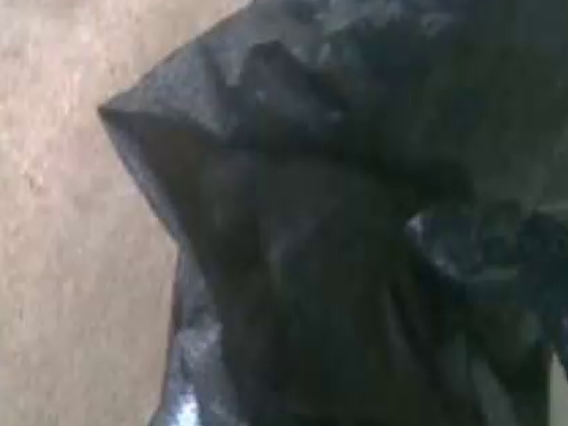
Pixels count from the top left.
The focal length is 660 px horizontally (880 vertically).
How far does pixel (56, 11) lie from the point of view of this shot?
61.9 centimetres.
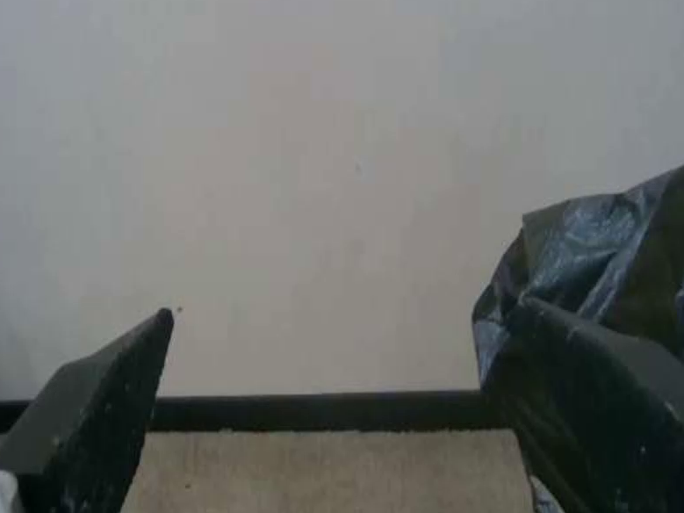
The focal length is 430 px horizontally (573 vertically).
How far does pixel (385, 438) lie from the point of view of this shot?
70.6 centimetres.
